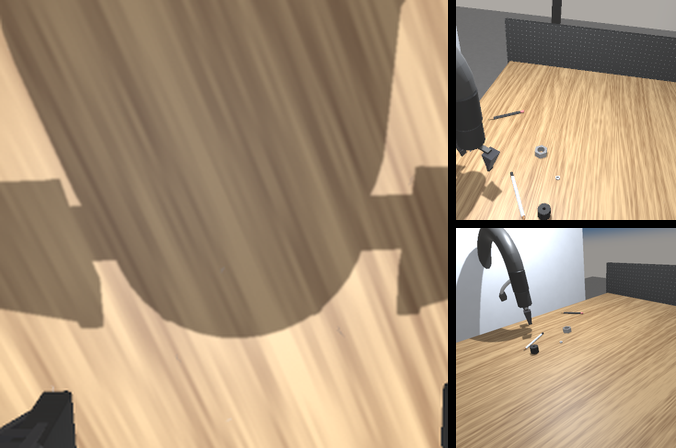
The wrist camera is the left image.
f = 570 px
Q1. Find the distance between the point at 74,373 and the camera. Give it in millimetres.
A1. The point at 74,373 sits about 173 millimetres away.

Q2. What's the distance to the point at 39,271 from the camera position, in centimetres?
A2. 16 centimetres, roughly.

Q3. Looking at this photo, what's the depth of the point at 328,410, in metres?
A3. The camera is 0.18 metres from the point at 328,410.

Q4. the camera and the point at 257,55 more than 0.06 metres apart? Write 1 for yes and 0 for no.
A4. 1

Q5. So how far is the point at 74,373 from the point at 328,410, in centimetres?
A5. I get 8 centimetres.

